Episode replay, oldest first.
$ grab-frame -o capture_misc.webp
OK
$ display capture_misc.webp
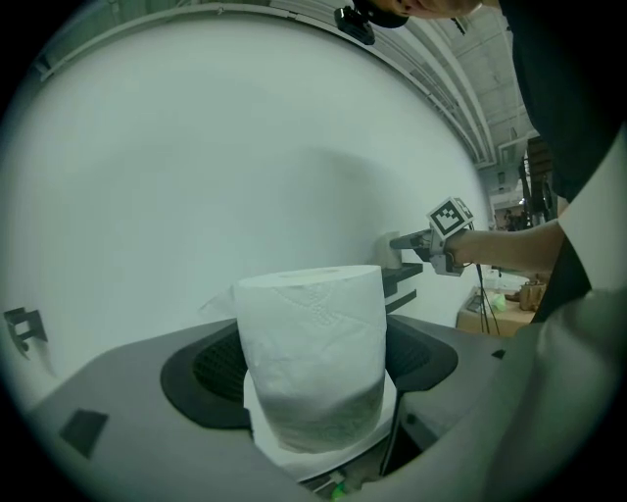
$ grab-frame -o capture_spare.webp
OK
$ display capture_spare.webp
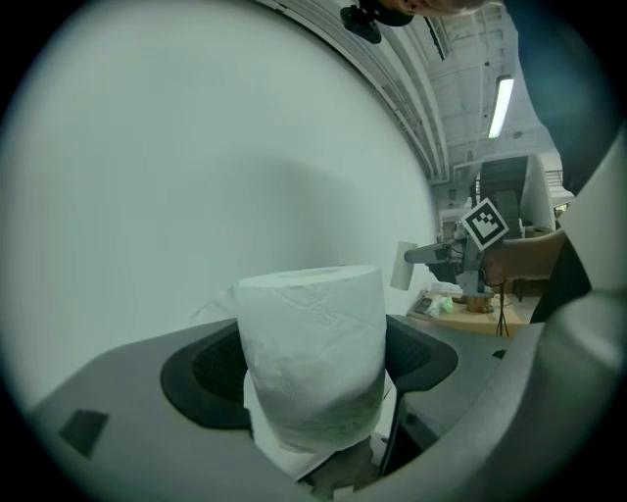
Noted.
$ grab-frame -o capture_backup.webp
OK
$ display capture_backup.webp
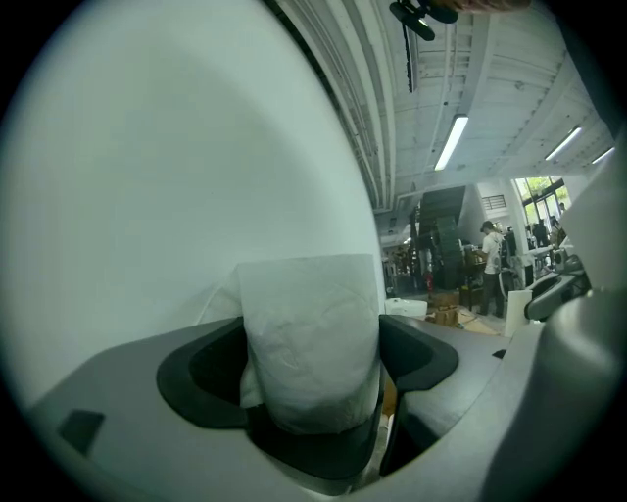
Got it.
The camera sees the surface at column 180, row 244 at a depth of 71 millimetres.
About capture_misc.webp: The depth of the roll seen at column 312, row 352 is 52 millimetres.
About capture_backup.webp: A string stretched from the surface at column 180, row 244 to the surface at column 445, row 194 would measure 3811 millimetres.
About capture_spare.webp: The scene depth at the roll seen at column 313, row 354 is 54 millimetres.
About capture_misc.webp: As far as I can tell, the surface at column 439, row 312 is 525 millimetres from the camera.
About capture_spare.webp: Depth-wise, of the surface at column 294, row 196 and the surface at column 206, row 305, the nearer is the surface at column 206, row 305.
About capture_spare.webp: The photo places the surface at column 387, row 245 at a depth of 635 millimetres.
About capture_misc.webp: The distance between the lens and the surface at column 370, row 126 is 393 millimetres.
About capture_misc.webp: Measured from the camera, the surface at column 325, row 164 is 324 millimetres away.
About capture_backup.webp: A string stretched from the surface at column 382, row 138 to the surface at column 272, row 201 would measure 1851 millimetres.
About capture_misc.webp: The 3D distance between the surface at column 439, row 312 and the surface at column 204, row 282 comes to 859 millimetres.
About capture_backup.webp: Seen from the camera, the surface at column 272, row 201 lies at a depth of 150 millimetres.
